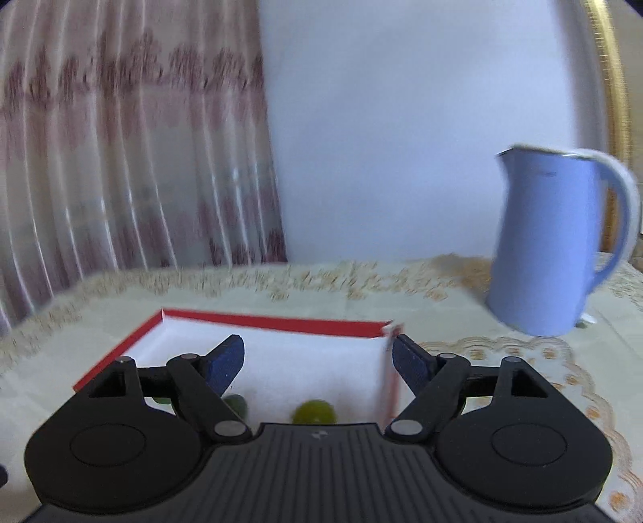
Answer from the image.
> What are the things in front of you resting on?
A table covered with a cream embroidered cloth
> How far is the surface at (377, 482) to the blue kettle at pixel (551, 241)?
346mm.
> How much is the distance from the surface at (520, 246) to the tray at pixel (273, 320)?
308mm.
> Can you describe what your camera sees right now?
My black gripper is in the foreground, reaching over a table with a decorated cream cloth. In front of it is a white tray or box with a red rim, holding a few green objects, and a light blue pitcher stands to the right. Behind the table are a patterned curtain, a plain pale surface and a gold-coloured edge.
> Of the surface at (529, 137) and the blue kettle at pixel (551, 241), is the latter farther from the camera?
No.
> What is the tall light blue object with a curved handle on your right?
It is a pitcher or jug.
